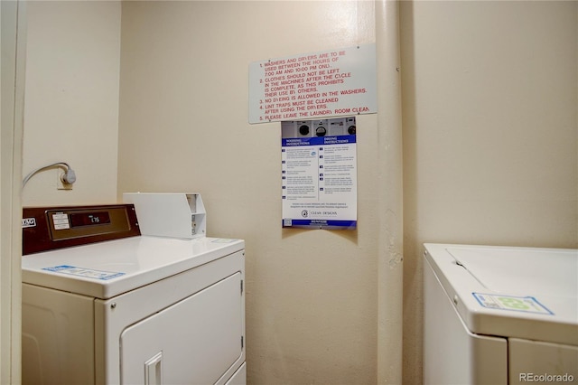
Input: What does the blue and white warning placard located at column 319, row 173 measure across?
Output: 0.29 m
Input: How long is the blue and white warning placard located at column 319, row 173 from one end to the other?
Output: 0.42 m
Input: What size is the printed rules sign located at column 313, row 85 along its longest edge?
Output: 0.50 m
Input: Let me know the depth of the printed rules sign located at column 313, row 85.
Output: 1.29 m
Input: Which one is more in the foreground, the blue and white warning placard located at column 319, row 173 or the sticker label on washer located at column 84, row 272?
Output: The sticker label on washer
